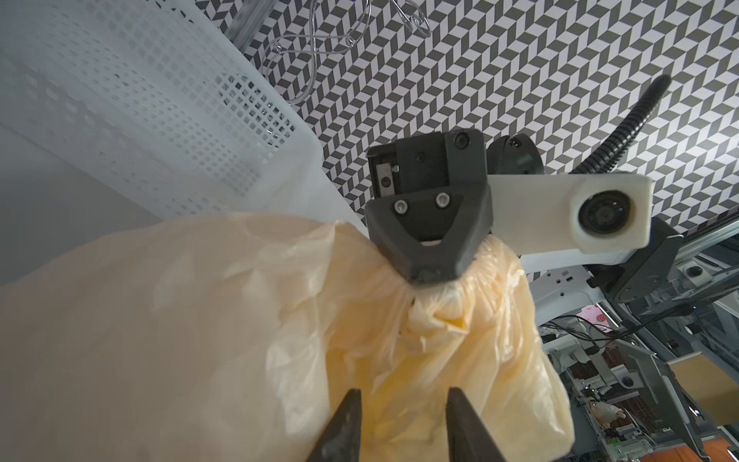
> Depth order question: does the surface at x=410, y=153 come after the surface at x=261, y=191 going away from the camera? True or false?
False
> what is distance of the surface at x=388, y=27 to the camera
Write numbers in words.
Twenty-two inches
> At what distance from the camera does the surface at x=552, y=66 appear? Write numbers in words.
Twenty-one inches
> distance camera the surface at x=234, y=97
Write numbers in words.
Fifteen inches
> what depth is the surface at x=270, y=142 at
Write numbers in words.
Seventeen inches
